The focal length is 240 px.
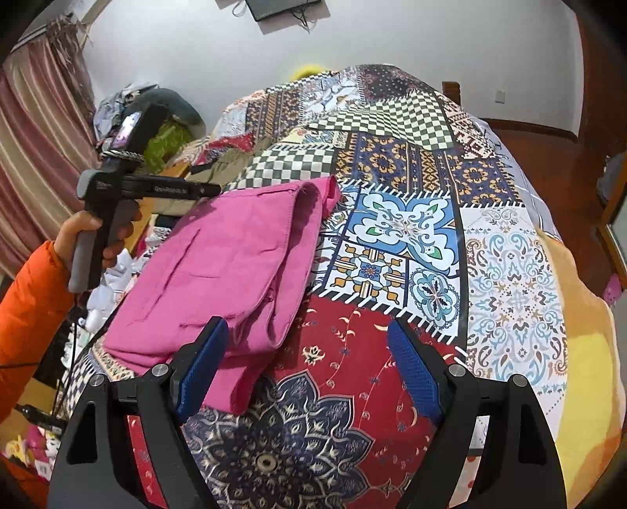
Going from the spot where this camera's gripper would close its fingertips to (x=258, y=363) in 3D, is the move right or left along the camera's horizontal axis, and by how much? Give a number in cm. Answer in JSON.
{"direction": "left", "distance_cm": 3.0}

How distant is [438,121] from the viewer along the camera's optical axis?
13.84 inches

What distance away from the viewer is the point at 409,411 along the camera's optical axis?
0.408 feet

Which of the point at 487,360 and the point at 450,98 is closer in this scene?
the point at 487,360

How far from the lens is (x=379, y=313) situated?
0.172 m

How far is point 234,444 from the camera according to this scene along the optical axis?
0.338ft

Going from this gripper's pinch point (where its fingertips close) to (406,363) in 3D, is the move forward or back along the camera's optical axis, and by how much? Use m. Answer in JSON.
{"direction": "back", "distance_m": 0.041}

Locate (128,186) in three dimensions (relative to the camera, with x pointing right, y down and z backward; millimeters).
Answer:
(-170, -71, -179)

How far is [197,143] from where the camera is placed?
3.320 ft

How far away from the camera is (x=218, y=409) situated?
116mm

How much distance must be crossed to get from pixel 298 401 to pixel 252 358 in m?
0.038

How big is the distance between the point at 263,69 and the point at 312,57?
0.318 m

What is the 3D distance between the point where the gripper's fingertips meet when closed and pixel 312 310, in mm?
45

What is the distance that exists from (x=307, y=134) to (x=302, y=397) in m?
0.389

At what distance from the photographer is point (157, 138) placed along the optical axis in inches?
49.56

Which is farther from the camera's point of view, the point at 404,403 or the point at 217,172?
the point at 217,172

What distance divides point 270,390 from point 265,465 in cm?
4.8

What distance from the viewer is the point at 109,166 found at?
17.0 centimetres

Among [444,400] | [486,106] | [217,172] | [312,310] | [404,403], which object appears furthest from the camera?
[486,106]

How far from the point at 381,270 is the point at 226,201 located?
17.0 centimetres

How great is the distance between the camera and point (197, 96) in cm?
131.3

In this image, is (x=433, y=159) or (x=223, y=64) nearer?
(x=433, y=159)

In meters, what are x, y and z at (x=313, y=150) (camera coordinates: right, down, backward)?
(0.011, -0.170, -0.350)

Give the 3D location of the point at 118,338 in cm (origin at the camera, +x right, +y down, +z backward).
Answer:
(-15.8, 6.6, -15.1)

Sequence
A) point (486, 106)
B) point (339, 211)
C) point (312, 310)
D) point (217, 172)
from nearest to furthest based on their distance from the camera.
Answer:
1. point (312, 310)
2. point (339, 211)
3. point (217, 172)
4. point (486, 106)

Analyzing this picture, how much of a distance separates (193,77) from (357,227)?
5.773 feet

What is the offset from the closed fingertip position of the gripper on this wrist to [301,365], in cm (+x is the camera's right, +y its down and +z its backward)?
(-0.4, 3.0, -1.4)
